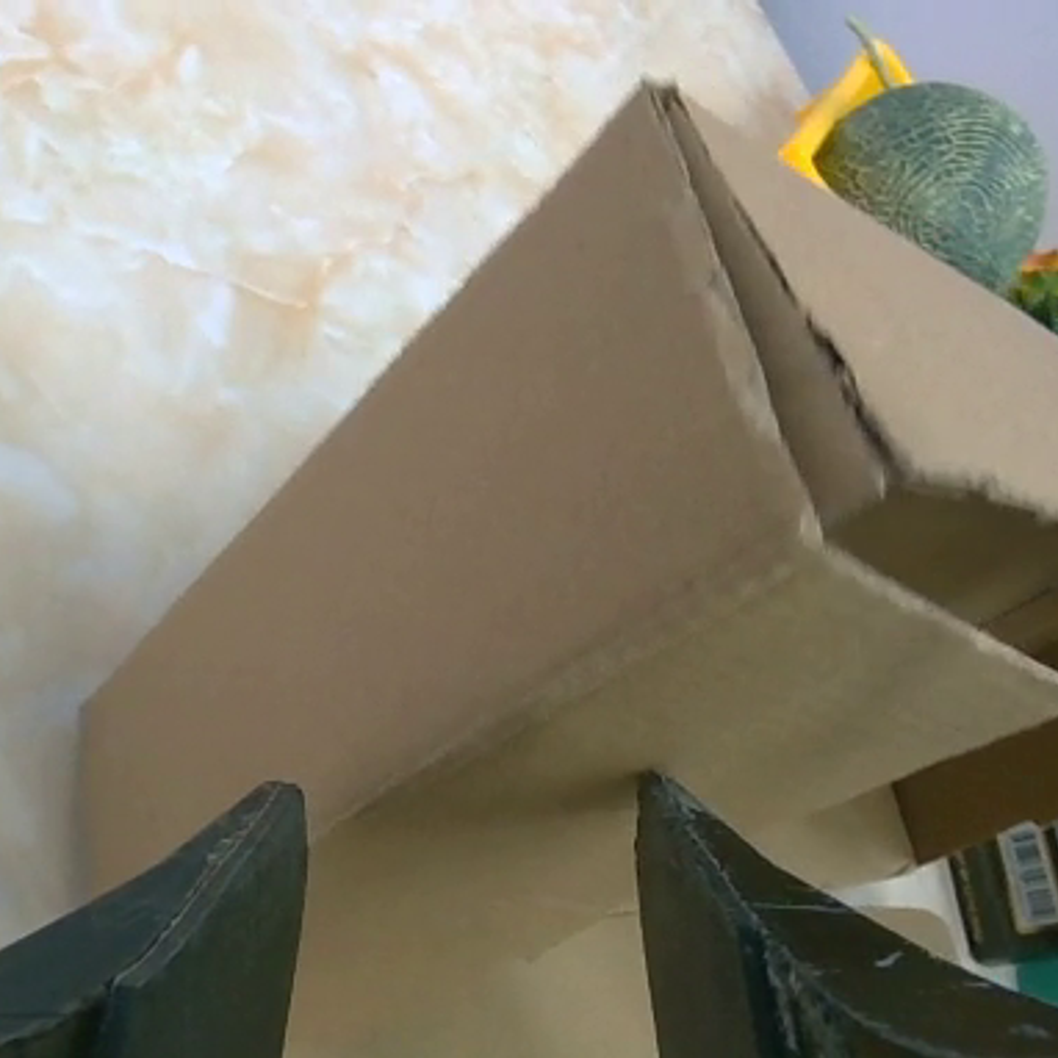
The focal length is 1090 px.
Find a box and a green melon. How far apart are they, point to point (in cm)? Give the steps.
Box: at (727, 499), depth: about 10.7 cm
Green melon: at (934, 159), depth: about 49.2 cm
Offset across the image: about 28.9 cm
Depth offset = 49.2 - 10.7 = 38.5 cm
Total distance = sqrt(offset across the image^2 + depth offset^2) = sqrt(28.9^2 + 38.5^2) = 48.1 cm
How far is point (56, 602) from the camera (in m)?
0.25
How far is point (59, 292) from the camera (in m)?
0.28
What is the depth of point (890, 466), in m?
0.10
